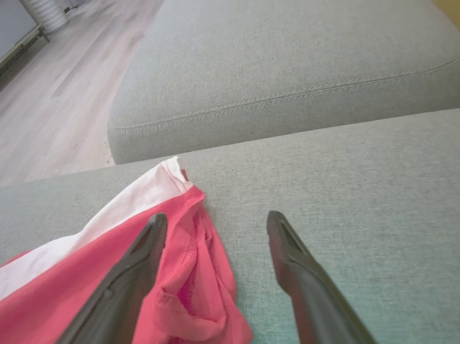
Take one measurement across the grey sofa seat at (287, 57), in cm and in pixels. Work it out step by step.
Actual span ≈ 50.0 cm
Edges: (121, 85), (456, 30)
Apparent span = √((456 − 121)² + (85 − 30)²) = 339 px
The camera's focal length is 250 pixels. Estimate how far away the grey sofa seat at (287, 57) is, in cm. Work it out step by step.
Depth = focal length × actual span ÷ apparent span = 250 × 50.0 ÷ 339 = 36.9 cm
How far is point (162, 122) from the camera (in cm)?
37.4
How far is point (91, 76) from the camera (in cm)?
147.4
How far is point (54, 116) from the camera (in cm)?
130.1
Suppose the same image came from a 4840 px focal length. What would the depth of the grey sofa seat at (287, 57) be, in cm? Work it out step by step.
Depth = focal length × actual span ÷ apparent span = 4840 × 50.0 ÷ 339 = 713.9 cm
